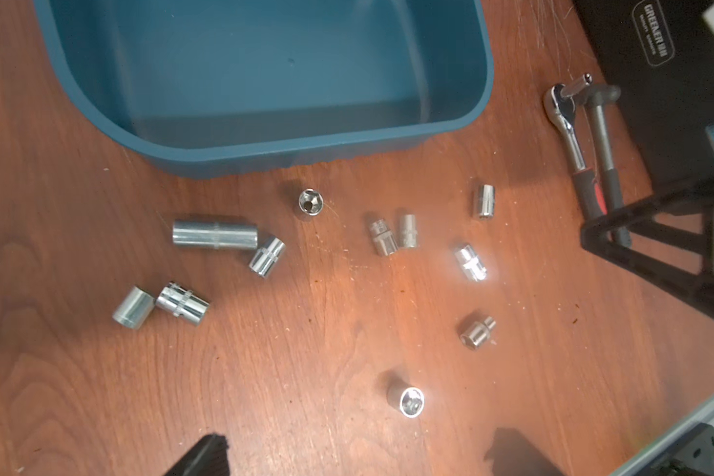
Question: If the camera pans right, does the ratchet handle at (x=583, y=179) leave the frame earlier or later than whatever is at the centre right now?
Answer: later

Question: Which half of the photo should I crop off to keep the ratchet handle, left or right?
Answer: left

